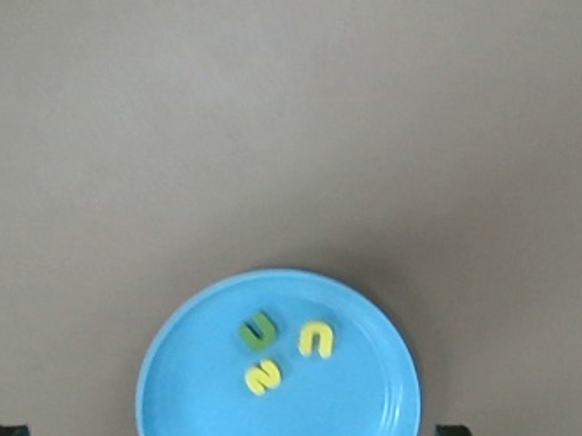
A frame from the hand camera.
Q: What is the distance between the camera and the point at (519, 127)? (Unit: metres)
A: 0.486
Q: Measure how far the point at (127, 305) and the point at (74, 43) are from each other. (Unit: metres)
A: 0.190
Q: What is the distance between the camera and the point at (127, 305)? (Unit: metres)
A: 0.494
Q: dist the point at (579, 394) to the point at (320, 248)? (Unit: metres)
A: 0.221
